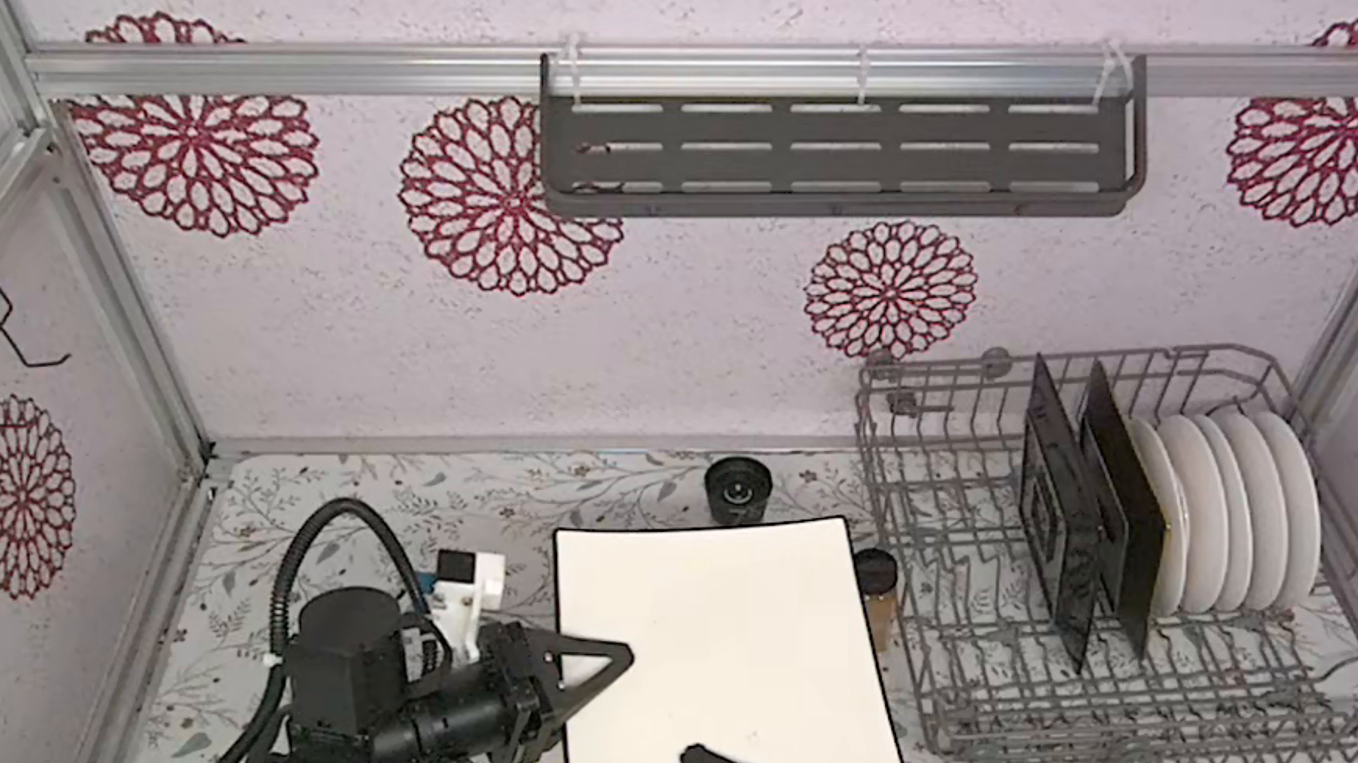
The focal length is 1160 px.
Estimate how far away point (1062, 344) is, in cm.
120.1
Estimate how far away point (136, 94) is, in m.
0.977
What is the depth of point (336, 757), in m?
0.655
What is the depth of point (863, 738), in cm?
74.0
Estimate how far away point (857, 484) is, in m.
1.200
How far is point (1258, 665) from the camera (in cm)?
106.0
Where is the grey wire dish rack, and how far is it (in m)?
(1144, 560), 0.950 m
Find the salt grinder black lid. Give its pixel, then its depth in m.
(729, 476), 1.044 m
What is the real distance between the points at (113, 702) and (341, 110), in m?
0.583
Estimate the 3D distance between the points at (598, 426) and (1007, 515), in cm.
44.0
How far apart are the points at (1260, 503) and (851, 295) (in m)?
0.424
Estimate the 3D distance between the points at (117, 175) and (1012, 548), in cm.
89.9
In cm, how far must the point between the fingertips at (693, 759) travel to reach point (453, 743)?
15.4
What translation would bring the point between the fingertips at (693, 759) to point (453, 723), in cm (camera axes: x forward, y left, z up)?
-4.7, 14.6, 3.0
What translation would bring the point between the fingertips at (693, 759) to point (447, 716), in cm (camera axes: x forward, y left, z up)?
-4.8, 14.9, 3.4
